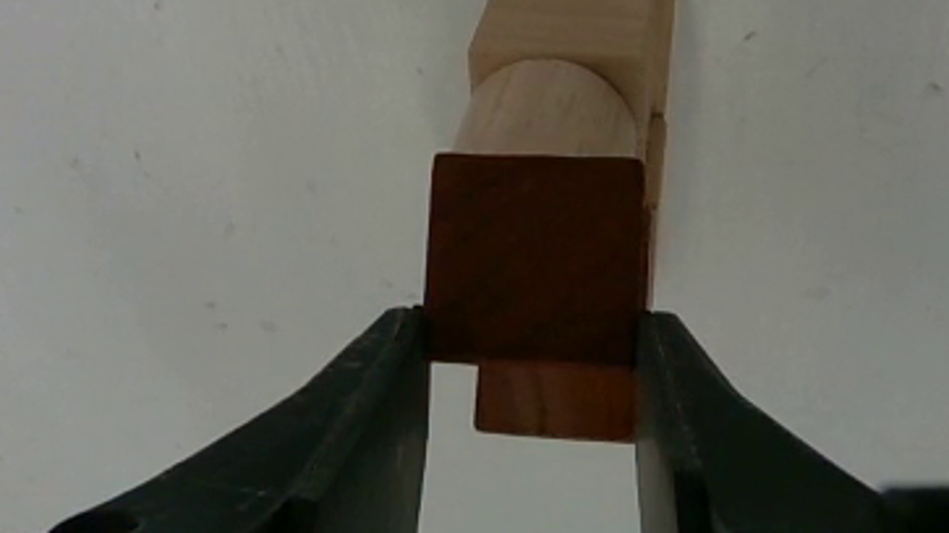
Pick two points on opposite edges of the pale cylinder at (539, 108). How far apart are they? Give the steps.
True span ~ 2.7 cm
Edges: (469, 108), (628, 108)
Apparent span = 628 - 469 = 159 px
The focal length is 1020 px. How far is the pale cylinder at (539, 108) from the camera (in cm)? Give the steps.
Distance from the camera = focal length * true span / apparent span = 1020 * 2.7 / 159 = 17.3 cm
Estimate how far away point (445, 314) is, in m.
0.149
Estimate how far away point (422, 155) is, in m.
0.243
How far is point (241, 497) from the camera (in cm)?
8.3
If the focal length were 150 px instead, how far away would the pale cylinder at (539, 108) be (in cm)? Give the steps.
Distance from the camera = focal length * true span / apparent span = 150 * 2.7 / 159 = 2.5 cm
